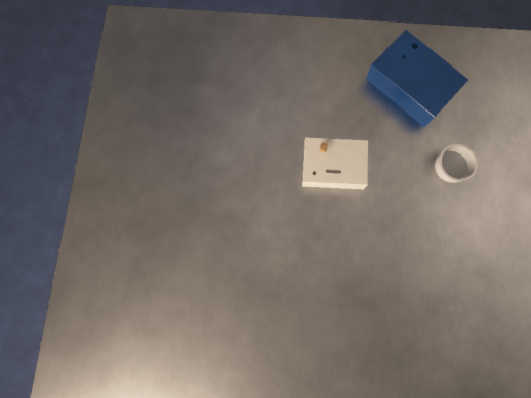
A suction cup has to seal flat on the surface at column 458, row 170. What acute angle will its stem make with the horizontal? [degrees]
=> 89 deg
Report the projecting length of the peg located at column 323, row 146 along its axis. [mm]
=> 14 mm
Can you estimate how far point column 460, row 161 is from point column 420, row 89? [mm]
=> 103 mm
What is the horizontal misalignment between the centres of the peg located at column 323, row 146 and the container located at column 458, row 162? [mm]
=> 162 mm
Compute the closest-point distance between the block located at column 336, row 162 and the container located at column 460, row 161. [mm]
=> 87 mm
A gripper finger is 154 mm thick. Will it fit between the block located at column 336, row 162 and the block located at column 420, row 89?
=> nope
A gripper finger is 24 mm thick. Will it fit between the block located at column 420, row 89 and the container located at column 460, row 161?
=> yep
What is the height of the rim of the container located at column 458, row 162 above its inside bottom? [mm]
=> 18 mm
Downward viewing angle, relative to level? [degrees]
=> 80 deg
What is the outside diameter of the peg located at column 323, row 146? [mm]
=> 9 mm
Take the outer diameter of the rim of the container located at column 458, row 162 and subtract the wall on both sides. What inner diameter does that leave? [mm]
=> 41 mm
